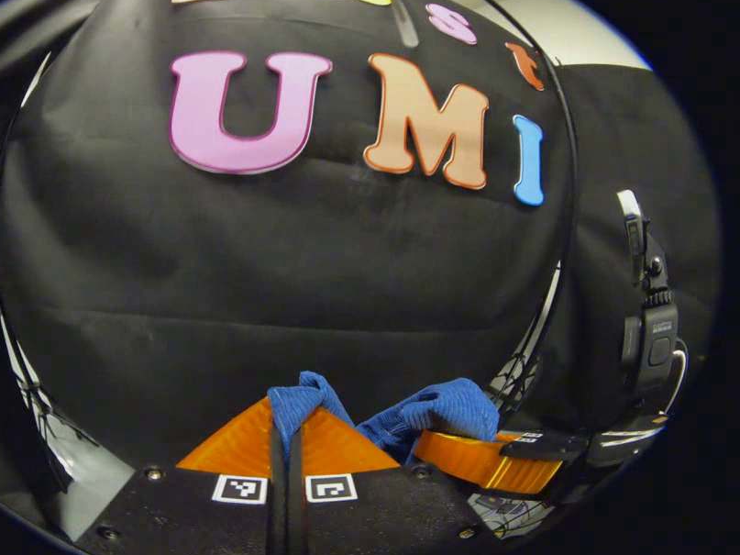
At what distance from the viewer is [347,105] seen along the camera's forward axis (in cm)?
47.9

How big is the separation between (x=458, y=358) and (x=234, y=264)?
62.1 cm

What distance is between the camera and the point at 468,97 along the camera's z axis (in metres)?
0.587

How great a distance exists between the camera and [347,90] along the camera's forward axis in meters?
0.471

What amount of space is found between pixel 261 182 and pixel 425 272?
1.277 ft

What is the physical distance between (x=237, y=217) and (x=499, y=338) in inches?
31.53

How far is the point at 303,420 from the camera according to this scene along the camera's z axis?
0.385 ft

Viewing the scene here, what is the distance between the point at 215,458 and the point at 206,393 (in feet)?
1.642

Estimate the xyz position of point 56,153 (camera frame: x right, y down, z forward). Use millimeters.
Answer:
(-527, -254, 240)

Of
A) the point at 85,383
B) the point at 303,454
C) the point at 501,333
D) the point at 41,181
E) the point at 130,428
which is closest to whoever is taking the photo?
the point at 303,454

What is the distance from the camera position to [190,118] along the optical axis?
0.364 meters

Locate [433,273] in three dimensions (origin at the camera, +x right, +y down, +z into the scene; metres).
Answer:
(0.140, -0.008, 0.636)

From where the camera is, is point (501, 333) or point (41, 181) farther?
point (501, 333)

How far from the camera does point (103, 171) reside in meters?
0.309

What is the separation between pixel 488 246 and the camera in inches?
27.61

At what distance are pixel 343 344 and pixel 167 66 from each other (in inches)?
28.62

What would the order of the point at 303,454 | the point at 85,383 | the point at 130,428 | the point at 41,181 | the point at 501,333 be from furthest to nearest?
the point at 501,333, the point at 130,428, the point at 85,383, the point at 41,181, the point at 303,454

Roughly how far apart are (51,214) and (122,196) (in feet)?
0.517

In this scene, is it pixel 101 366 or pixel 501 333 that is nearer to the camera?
pixel 101 366

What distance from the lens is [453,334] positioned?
71.1 centimetres

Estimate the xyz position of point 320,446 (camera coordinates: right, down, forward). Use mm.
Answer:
(-14, 76, 98)

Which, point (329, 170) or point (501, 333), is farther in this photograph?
point (501, 333)

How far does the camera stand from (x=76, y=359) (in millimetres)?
324
